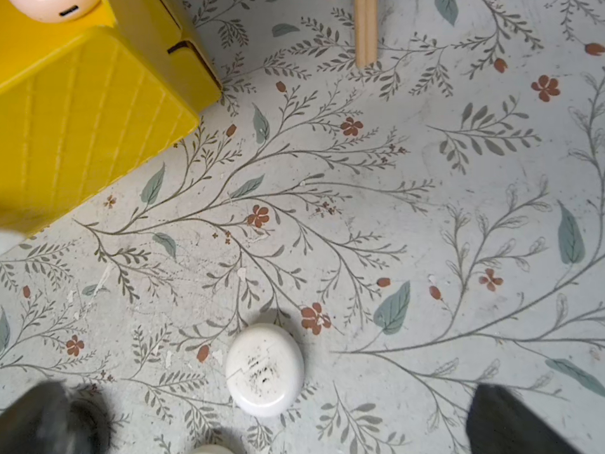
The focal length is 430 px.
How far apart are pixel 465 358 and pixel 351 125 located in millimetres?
158

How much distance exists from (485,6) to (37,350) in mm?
413

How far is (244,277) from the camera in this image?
307 mm

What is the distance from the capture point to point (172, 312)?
0.312 m

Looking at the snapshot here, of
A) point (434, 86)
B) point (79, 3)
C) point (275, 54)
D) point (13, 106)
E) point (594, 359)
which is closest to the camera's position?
point (13, 106)

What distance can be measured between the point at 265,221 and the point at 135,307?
0.114m

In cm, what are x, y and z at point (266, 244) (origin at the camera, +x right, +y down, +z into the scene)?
(-2.7, 1.0, 30.8)

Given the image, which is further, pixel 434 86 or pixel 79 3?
pixel 434 86

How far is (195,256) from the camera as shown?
31.6 cm

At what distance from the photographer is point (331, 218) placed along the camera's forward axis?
302 mm

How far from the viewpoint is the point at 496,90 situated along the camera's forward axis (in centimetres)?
29.6

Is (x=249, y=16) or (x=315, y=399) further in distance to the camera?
(x=249, y=16)

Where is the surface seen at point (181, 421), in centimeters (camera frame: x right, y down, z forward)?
(-8.2, 11.9, 29.9)

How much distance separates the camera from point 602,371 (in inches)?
10.28

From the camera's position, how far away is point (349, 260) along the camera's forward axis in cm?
29.6

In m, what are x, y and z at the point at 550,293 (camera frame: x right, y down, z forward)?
(0.145, 0.034, 0.271)

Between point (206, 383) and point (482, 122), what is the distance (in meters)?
0.250

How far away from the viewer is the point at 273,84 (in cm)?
32.8

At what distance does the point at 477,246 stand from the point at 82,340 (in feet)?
0.938

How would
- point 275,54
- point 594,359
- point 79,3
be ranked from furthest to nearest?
point 275,54
point 594,359
point 79,3

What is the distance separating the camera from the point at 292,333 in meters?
0.295

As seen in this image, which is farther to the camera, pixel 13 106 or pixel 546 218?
pixel 546 218

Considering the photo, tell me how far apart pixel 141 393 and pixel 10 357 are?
0.116m
